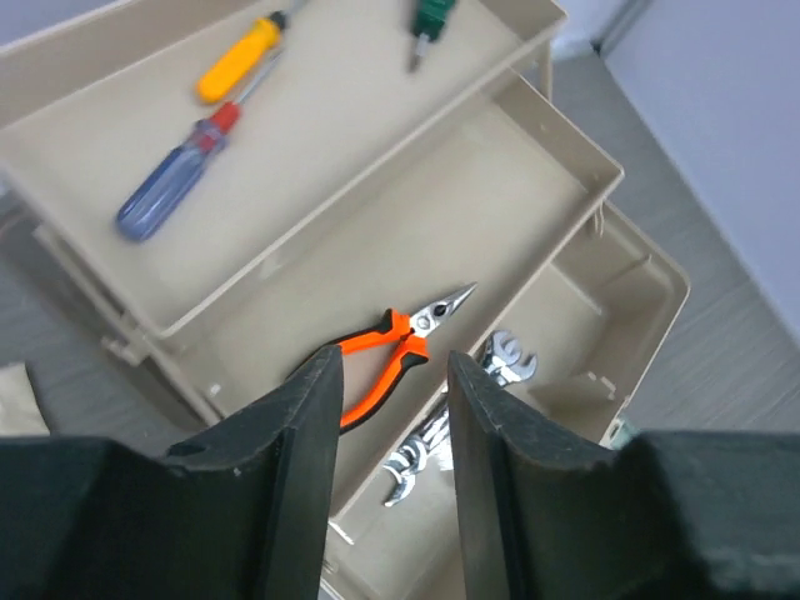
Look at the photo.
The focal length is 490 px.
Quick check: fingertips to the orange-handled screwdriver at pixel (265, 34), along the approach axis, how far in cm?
25.7
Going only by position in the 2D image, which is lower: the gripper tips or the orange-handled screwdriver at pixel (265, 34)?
the gripper tips
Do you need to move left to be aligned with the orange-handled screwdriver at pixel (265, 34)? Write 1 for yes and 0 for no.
1
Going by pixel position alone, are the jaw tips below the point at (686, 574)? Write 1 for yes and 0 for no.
0
